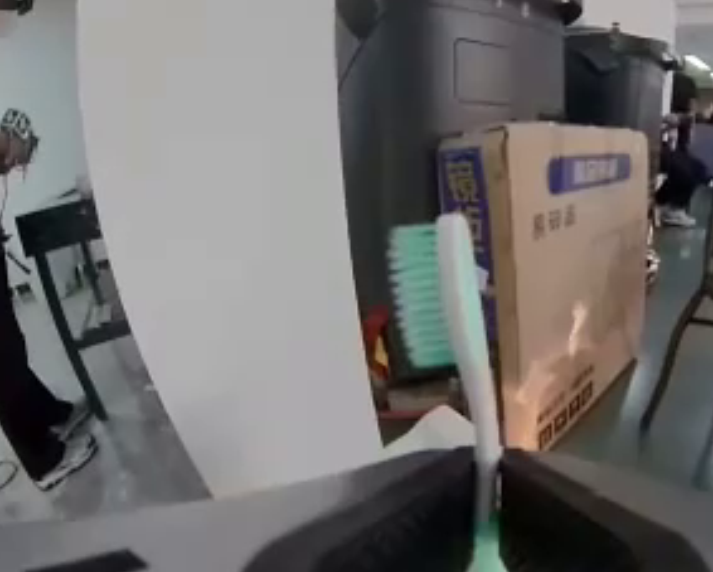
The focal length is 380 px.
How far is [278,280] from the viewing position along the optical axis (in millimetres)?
428

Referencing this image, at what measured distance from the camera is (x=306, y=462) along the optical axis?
526mm

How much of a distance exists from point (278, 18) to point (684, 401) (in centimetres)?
118.8

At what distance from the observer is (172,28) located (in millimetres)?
297

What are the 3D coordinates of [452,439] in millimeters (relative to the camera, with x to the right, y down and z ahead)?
(58, 101, 236)

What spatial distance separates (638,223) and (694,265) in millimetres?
1315

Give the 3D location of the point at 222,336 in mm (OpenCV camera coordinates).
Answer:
(-141, 52, 417)

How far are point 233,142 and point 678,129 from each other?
3.27m

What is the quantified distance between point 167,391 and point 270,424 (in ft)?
0.43

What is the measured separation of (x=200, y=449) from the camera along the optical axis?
0.44 metres

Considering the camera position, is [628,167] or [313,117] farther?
[628,167]

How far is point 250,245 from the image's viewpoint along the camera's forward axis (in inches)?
15.78

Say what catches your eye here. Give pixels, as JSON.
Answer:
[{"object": "toothbrush", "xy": [467, 343]}]

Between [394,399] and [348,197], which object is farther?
[394,399]

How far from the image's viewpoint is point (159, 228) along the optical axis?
35.4cm

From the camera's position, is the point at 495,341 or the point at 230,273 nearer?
the point at 230,273

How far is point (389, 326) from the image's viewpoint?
83.4 centimetres

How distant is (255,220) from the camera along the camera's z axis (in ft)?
1.30
